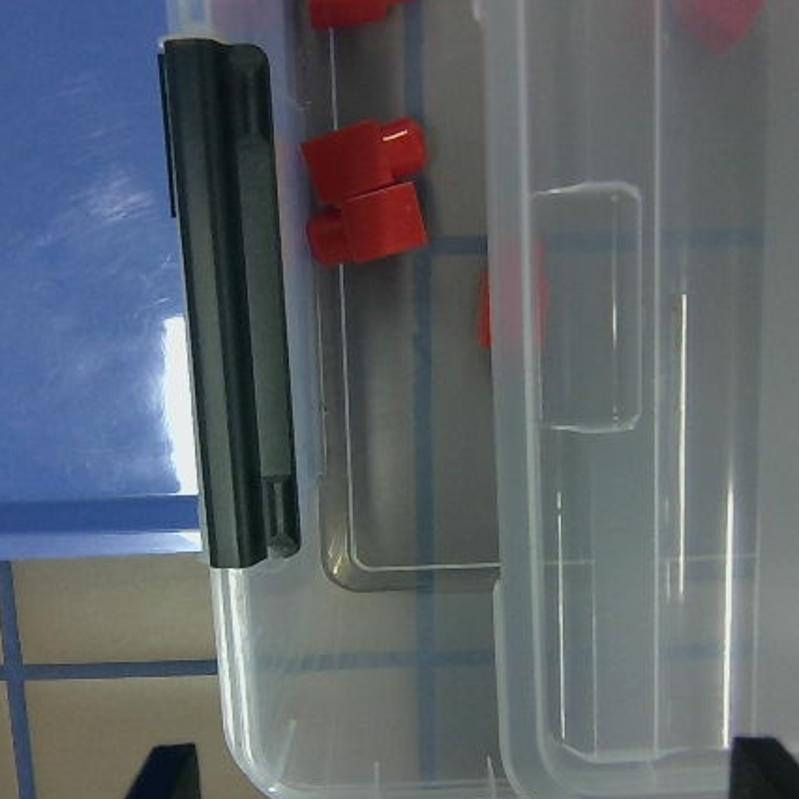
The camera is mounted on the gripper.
Measured only along the gripper's pointing direction, how far away from the fingertips is the red block at pixel (379,224)?
Options: 15 centimeters | 28 centimeters
Answer:
28 centimeters
Say whether the handle at pixel (212,83) is less than 9.7 centimeters from the pincer tips.
Options: No | Yes
Answer:
No
Which direction, left or right, aligns the end effector with the red block at pixel (379,224)?
Options: right | left
Answer:
left
